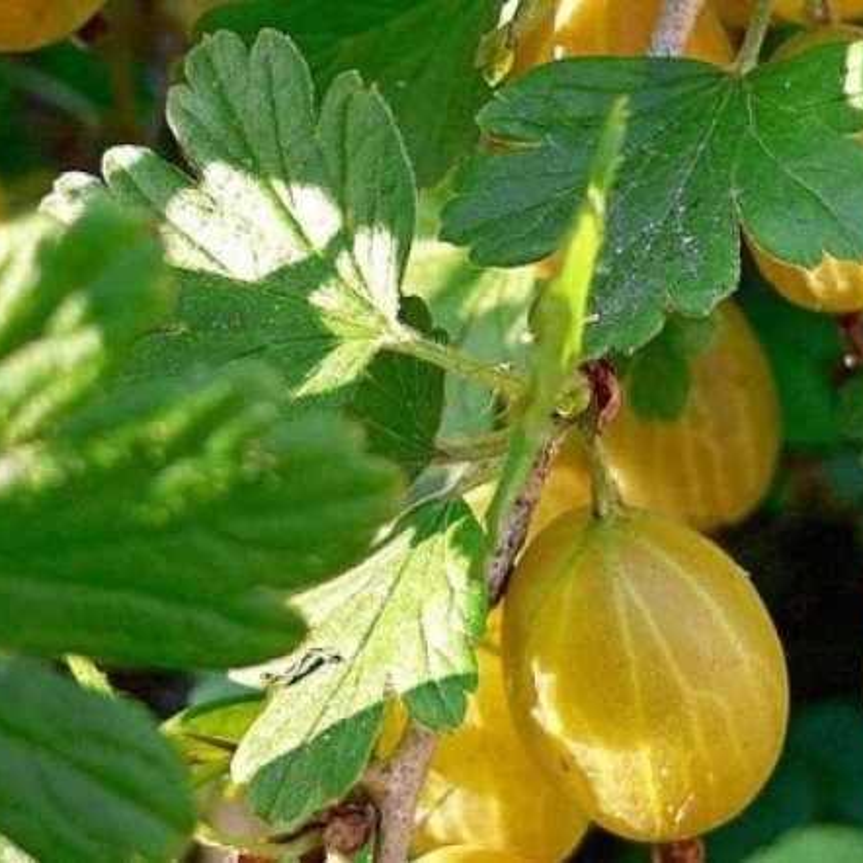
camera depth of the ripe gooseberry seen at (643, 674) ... 201 millimetres
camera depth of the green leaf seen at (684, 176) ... 211 millimetres
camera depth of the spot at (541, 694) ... 201 millimetres
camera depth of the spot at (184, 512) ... 156 millimetres
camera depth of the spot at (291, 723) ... 193 millimetres
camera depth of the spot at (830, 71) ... 211 millimetres
